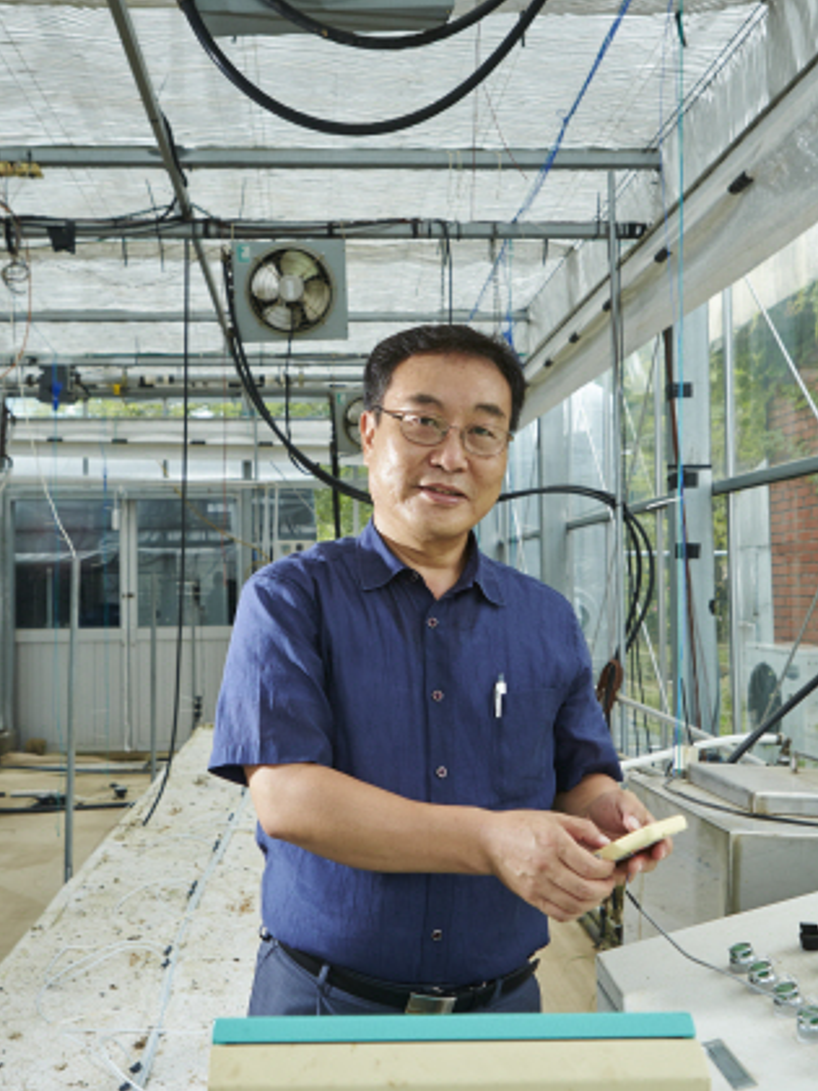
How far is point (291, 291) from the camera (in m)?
3.135
